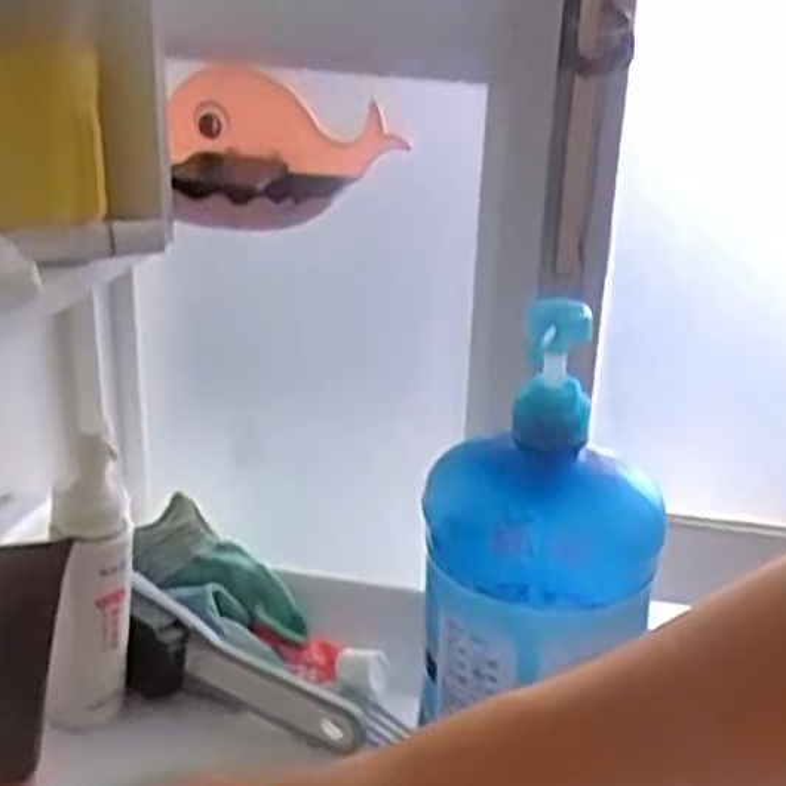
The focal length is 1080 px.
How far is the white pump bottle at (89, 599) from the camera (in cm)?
56.6
